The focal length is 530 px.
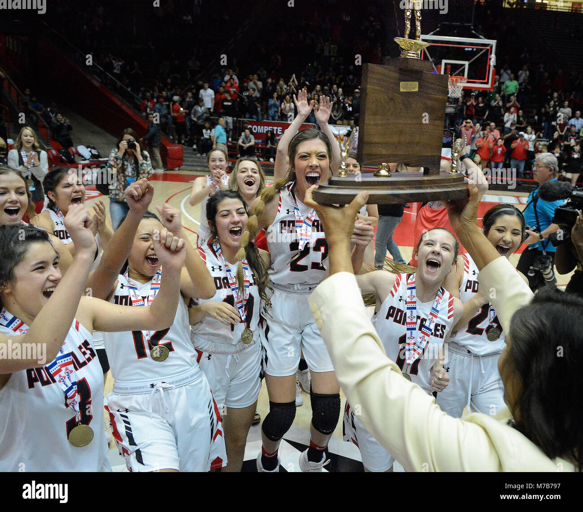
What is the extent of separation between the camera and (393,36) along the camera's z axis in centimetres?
2292

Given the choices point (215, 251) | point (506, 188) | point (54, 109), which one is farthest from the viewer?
point (54, 109)

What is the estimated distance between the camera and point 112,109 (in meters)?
19.9

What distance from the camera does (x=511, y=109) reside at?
17.7 m

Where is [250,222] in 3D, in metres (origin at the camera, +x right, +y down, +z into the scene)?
(-0.26, -0.21, 3.30)

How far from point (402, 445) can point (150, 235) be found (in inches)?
82.5

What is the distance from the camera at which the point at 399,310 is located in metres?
3.23

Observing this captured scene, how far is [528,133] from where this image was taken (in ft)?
54.2

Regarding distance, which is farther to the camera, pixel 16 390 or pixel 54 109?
pixel 54 109

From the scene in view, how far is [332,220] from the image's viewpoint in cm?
164

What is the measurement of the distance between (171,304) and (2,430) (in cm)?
83

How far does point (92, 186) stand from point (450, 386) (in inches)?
509

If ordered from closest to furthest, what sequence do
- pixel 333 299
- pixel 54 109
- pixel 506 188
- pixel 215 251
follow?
pixel 333 299 < pixel 215 251 < pixel 506 188 < pixel 54 109

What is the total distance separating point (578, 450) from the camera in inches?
50.6

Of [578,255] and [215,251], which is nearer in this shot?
[578,255]

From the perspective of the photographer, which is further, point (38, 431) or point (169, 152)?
point (169, 152)

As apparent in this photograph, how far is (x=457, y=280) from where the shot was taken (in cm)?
361

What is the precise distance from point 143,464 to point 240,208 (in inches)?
64.0

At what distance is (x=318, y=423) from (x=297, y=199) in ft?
4.83

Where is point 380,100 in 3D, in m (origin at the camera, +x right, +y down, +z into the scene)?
(0.37, -0.64, 2.20)

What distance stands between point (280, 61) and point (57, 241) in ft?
65.9

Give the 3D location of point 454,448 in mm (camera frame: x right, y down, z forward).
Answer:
(391, 462, 1284)

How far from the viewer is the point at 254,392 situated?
11.1 ft
